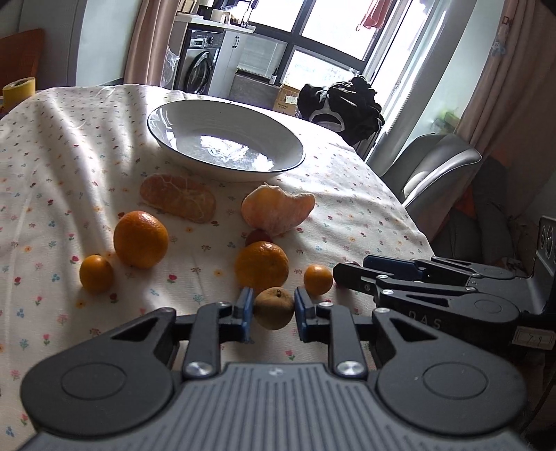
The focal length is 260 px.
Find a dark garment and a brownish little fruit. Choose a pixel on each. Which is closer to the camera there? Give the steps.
Dark garment: pixel (346, 108), depth ≈ 110.7 cm
Brownish little fruit: pixel (257, 235), depth ≈ 21.5 cm
Compare the depths: 21.5 < 110.7
Answer: brownish little fruit
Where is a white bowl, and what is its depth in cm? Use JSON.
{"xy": [226, 141], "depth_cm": 34.7}
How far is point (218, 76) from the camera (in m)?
2.025
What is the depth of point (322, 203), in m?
0.323
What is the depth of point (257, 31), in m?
2.168
